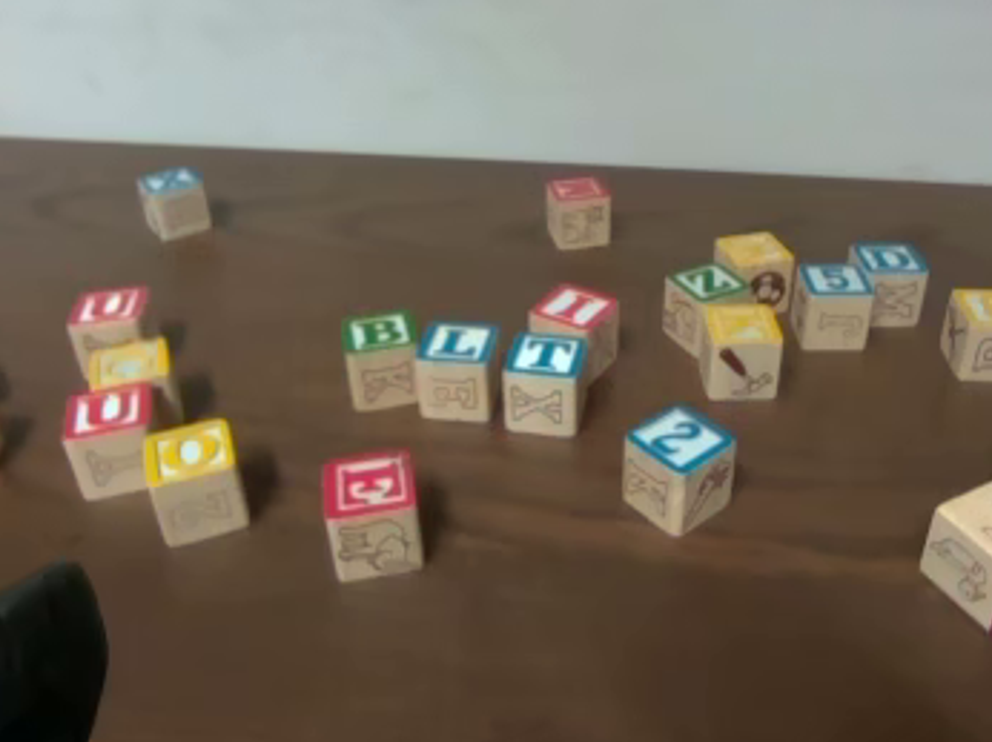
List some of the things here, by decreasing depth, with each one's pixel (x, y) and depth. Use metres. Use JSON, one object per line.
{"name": "wooden alphabet block", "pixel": [176, 204], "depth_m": 0.530}
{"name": "wooden alphabet block", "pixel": [580, 216], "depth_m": 0.514}
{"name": "wooden alphabet block", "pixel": [764, 262], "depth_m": 0.446}
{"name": "wooden alphabet block", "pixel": [898, 276], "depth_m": 0.439}
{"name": "wooden alphabet block", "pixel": [832, 305], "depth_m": 0.422}
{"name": "wooden alphabet block", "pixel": [741, 350], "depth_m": 0.390}
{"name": "wooden alphabet block", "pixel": [379, 350], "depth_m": 0.386}
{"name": "wooden alphabet block", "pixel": [454, 359], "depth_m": 0.379}
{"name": "wooden alphabet block", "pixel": [543, 385], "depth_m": 0.371}
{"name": "wooden alphabet block", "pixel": [678, 462], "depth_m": 0.322}
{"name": "wooden alphabet block", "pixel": [193, 485], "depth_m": 0.322}
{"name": "wooden alphabet block", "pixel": [371, 502], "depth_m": 0.307}

